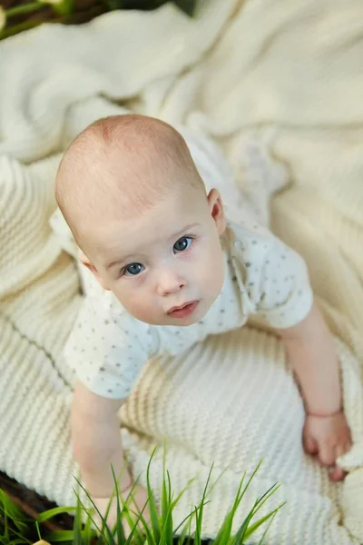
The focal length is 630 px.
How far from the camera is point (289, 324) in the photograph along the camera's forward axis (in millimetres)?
898

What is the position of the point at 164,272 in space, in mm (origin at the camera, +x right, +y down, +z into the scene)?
(-18, 0, 665)

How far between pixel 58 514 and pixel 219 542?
28 cm

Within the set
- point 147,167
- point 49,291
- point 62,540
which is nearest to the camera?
point 147,167

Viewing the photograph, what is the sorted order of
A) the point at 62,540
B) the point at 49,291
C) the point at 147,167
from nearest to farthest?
the point at 147,167 < the point at 62,540 < the point at 49,291

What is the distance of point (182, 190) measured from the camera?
66 centimetres

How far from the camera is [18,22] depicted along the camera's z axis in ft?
3.83

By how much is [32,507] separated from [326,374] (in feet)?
1.53

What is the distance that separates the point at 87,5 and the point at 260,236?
0.63m

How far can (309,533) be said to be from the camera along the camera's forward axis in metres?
0.87

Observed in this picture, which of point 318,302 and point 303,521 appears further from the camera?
point 318,302

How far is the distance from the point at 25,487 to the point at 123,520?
0.15 metres

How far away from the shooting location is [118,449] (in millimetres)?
885

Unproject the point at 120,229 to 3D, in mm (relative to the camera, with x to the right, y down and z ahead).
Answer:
(-62, -44, 642)

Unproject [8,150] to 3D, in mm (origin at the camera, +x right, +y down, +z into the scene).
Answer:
(-306, -216, 1122)

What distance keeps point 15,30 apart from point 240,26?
0.41m

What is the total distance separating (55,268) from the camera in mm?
1088

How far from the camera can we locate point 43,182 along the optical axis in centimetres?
111

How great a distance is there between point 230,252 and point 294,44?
1.69ft

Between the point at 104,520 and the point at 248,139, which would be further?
the point at 248,139

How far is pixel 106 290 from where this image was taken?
0.81 metres

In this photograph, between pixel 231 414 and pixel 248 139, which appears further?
pixel 248 139

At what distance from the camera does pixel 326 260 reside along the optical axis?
1089 millimetres
